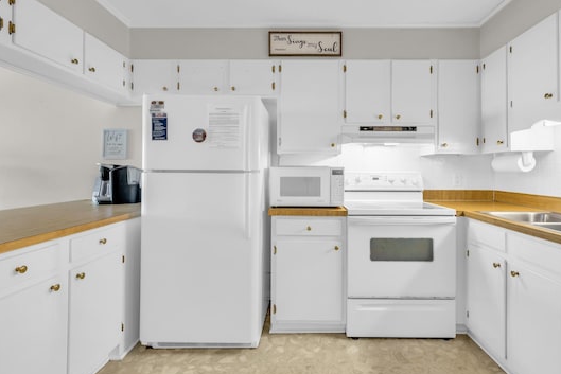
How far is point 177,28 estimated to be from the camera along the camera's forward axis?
2802 mm

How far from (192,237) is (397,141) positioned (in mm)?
1775

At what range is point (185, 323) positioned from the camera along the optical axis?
7.17 ft

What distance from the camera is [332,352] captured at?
2154mm

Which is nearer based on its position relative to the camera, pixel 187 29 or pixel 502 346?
pixel 502 346

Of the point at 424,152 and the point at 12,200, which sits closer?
the point at 12,200

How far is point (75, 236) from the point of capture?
5.44ft

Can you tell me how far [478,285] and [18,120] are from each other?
329 centimetres

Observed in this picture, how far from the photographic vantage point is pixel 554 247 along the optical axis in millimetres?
1397

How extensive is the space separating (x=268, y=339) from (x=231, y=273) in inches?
24.1

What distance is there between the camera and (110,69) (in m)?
2.59

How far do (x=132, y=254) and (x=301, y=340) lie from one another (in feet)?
4.34

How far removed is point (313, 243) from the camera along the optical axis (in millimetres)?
2342

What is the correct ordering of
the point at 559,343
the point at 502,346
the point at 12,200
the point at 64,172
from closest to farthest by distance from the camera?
1. the point at 559,343
2. the point at 502,346
3. the point at 12,200
4. the point at 64,172

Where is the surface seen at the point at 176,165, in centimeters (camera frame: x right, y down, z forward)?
(-67, -14, 210)

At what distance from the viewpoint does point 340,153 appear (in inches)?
109

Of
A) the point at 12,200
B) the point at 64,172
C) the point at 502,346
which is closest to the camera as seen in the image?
the point at 502,346

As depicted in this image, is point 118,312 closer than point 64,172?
Yes

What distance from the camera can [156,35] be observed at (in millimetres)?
2820

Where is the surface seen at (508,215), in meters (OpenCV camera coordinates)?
(1.56, 0.19, 2.06)

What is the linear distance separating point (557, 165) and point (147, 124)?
2805 millimetres

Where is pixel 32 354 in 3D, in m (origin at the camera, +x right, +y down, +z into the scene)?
(-1.03, 0.70, 1.43)

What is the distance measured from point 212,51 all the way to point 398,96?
1.67m
